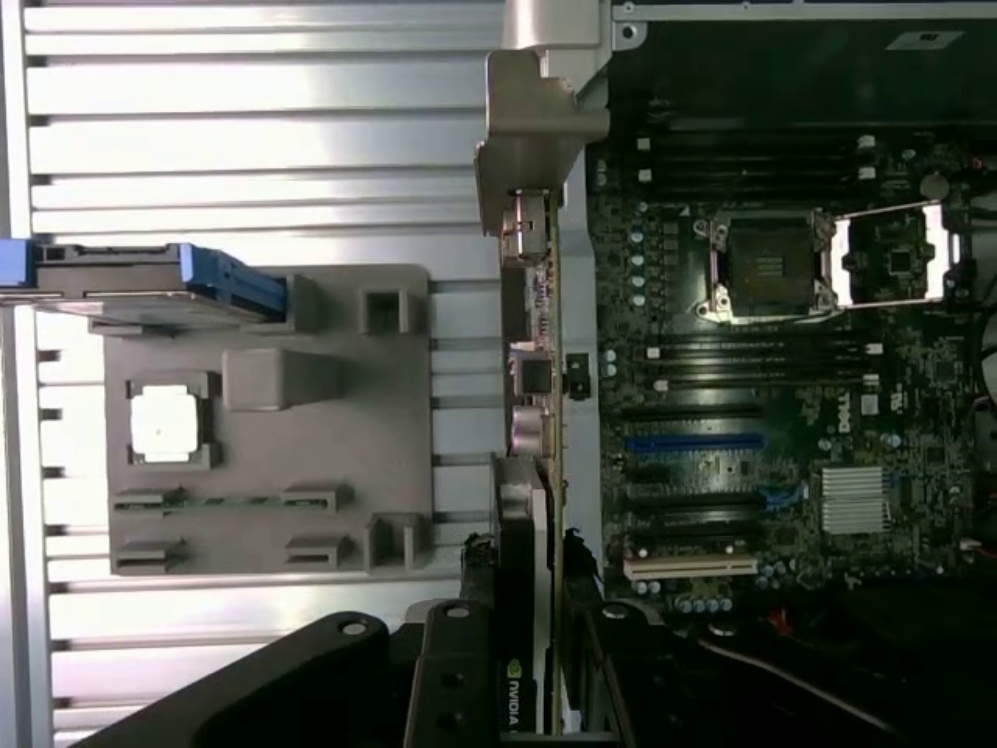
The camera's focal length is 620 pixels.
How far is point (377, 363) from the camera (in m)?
0.417
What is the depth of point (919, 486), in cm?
41.6
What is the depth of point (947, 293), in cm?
41.1
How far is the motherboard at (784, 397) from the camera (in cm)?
41.6
